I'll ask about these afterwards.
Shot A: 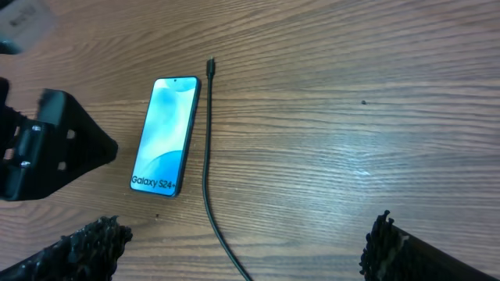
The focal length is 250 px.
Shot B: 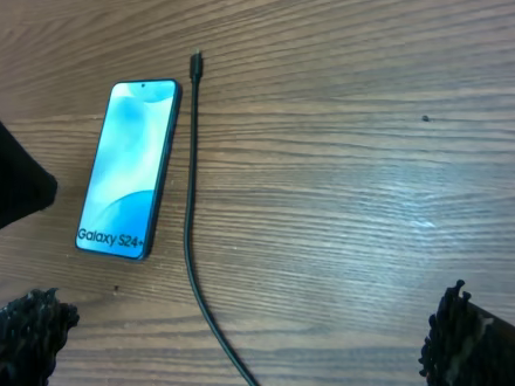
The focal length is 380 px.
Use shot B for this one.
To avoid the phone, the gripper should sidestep right.
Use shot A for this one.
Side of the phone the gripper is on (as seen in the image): right
